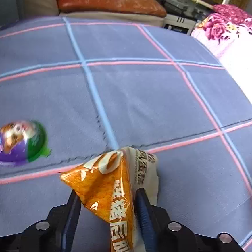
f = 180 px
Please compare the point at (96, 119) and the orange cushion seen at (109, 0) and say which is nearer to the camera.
Should be the point at (96, 119).
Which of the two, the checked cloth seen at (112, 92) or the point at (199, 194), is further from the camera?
The checked cloth seen at (112, 92).
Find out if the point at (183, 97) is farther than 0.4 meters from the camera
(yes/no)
no
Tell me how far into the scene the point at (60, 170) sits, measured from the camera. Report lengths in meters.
About 0.158 meters.
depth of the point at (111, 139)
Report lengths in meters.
Roughly 0.190 meters from the viewpoint.
